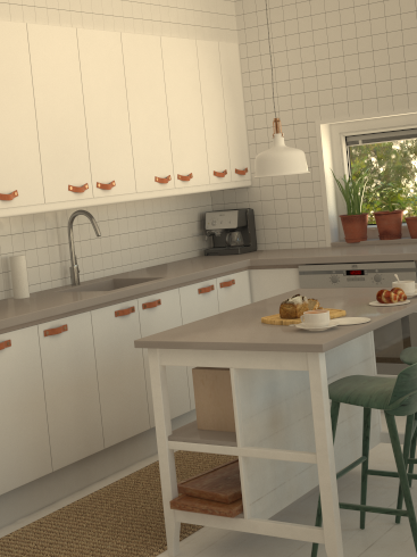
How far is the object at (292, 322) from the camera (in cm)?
403.1
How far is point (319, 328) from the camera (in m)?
3.729
